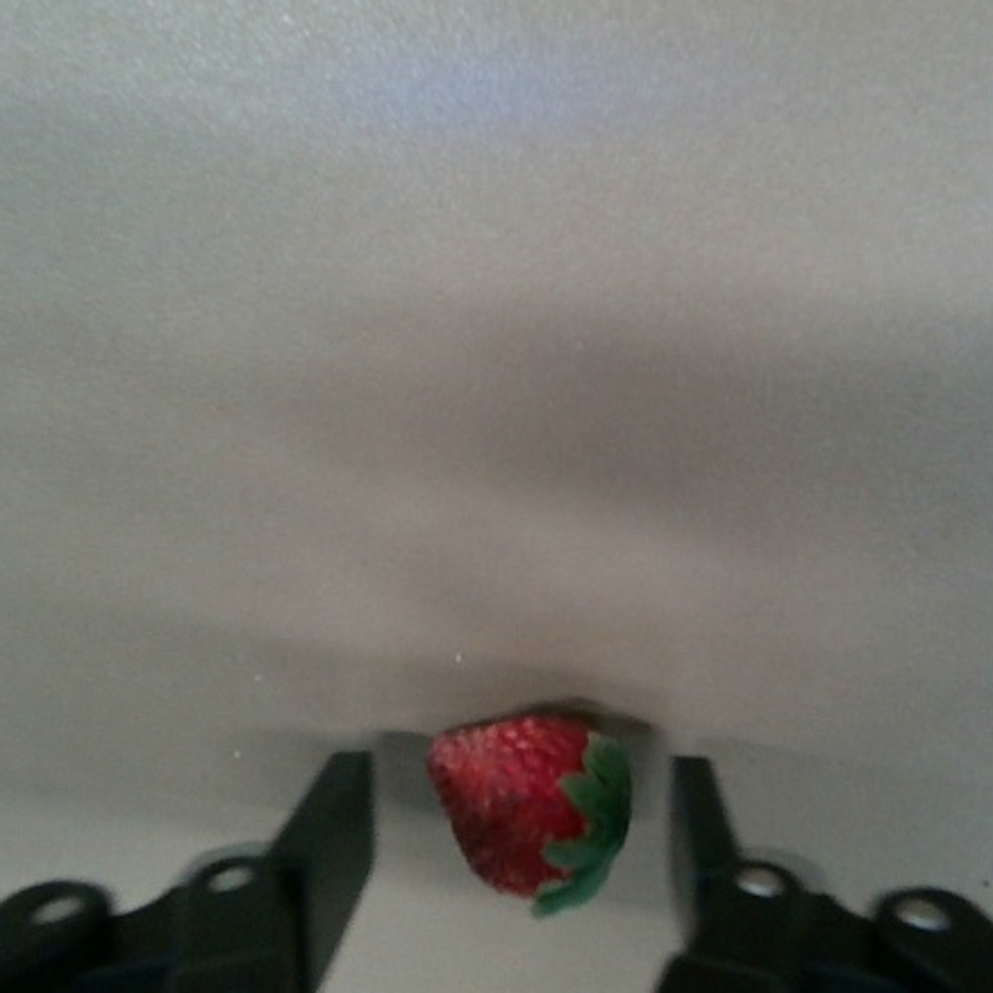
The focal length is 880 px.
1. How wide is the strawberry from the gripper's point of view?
1.2 inches
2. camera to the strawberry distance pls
5.4 inches
